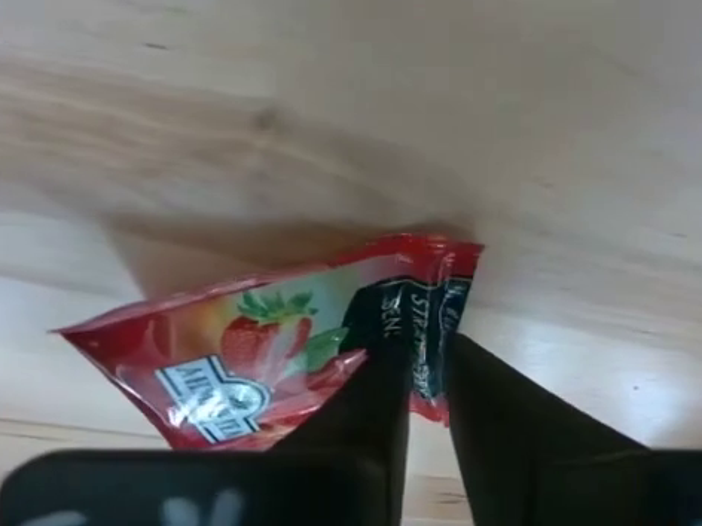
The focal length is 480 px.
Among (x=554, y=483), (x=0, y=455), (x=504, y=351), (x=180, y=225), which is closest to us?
(x=554, y=483)

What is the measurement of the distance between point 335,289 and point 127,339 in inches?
1.40

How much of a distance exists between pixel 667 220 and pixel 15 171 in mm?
98

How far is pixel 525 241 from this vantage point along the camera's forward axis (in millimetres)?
79

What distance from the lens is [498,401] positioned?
71 millimetres

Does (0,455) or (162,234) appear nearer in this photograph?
(162,234)

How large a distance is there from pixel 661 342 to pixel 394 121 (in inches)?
3.20

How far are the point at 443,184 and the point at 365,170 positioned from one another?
0.039 ft

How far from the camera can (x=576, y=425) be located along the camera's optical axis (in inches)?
2.46

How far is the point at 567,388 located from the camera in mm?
113

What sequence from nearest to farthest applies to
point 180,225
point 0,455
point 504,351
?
point 180,225, point 504,351, point 0,455

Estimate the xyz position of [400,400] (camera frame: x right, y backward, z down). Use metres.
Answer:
(0.008, -0.073, 0.021)

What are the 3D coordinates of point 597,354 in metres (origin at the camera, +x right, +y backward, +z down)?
(0.054, -0.103, 0.020)

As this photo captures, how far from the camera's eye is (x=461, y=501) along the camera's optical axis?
0.530 ft

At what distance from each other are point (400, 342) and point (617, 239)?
0.042 metres

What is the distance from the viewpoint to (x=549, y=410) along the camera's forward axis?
67 mm

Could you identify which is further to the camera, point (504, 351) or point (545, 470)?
point (504, 351)

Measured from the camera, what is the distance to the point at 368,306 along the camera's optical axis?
8.3 centimetres

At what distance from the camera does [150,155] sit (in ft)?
0.219

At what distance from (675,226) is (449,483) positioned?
0.356 feet

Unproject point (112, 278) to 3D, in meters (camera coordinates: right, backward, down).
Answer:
(-0.040, -0.083, 0.003)

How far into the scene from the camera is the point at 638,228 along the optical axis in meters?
0.078

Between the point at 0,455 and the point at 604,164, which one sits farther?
the point at 0,455
